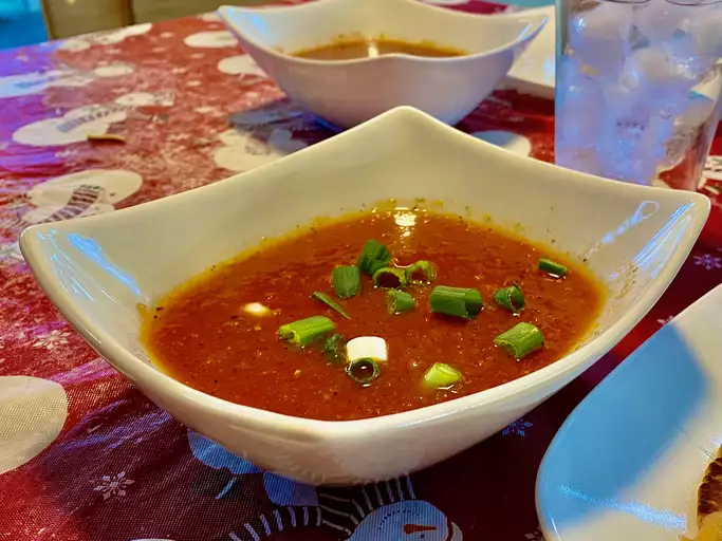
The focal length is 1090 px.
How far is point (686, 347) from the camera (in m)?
0.273
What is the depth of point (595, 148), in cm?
36.7
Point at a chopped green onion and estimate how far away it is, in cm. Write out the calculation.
Position in the image: (306, 330)
Endpoints: (278, 335), (334, 324)
Apparent size = sqrt((334 - 278)^2 + (335 - 324)^2) = 57 px
Actual size ≈ 1.4 cm
Distance = focal length * actual size / apparent size = 1090 * 1.4 / 57 = 26.8 cm
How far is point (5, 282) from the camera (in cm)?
33.3
